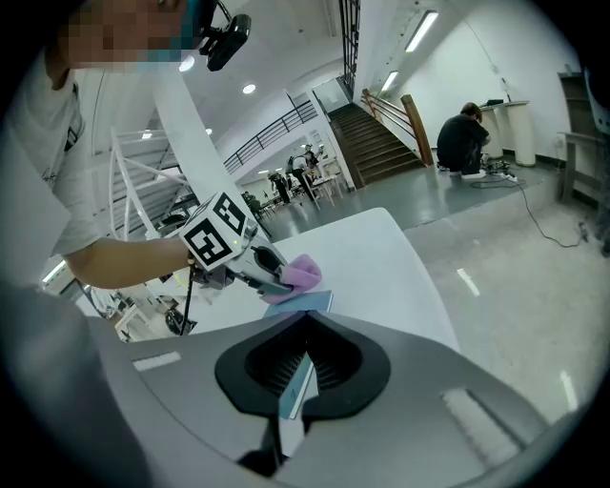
1. Find the distance between pixel <367, 223> and the camera.
Estimated at 445 millimeters.
2. Which of pixel <390, 218> and pixel <207, 178> is the camera farther from?
The farther one is pixel <207, 178>.
3. What distance is there between pixel <207, 178> and pixel <234, 129>?
roughly 6856 millimeters
